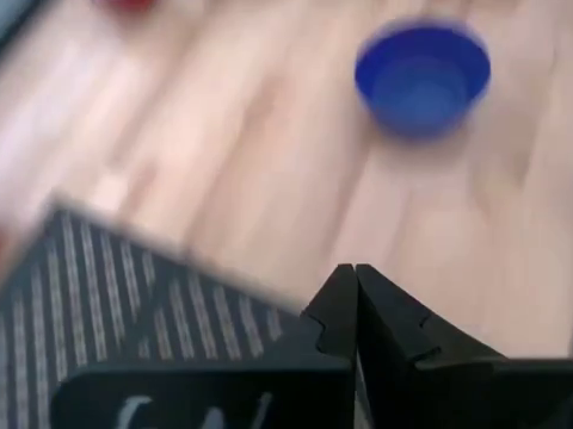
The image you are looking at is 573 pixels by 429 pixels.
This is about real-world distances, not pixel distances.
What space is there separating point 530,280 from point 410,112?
19.1cm

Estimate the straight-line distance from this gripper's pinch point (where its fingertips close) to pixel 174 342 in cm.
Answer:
12.9

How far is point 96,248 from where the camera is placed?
0.235 meters

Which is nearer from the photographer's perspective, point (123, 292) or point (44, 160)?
point (123, 292)

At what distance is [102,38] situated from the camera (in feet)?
1.715

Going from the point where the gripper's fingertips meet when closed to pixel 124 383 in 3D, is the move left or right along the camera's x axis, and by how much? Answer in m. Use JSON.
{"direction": "left", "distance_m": 0.035}

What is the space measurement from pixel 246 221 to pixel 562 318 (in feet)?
0.918

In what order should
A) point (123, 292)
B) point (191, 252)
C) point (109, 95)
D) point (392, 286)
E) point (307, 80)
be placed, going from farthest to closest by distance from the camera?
1. point (109, 95)
2. point (307, 80)
3. point (191, 252)
4. point (123, 292)
5. point (392, 286)

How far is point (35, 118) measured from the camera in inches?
19.29

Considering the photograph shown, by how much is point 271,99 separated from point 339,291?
369mm

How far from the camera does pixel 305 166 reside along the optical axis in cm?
38.3

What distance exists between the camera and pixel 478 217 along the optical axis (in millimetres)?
325

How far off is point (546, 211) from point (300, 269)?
0.722ft

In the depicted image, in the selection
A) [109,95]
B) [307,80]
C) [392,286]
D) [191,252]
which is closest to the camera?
[392,286]

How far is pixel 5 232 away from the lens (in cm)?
43.2

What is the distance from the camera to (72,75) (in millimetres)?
507

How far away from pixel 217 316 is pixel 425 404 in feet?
0.533

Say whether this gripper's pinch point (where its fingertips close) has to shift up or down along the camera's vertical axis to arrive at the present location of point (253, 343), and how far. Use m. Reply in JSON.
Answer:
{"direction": "down", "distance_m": 0.044}

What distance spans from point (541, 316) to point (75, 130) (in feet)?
1.675

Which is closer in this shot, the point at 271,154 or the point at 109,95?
the point at 271,154

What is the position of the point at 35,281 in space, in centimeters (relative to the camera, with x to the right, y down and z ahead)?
(-14.6, 3.9, 23.7)

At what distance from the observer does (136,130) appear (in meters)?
0.448

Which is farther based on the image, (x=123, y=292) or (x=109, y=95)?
(x=109, y=95)

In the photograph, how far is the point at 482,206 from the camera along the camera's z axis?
0.328 meters

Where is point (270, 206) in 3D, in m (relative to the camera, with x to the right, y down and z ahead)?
(-0.014, -0.007, 0.375)

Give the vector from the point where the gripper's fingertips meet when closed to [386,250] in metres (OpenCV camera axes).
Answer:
(0.068, 0.012, 0.225)

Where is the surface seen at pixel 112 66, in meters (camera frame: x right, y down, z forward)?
(-0.213, -0.184, 0.498)
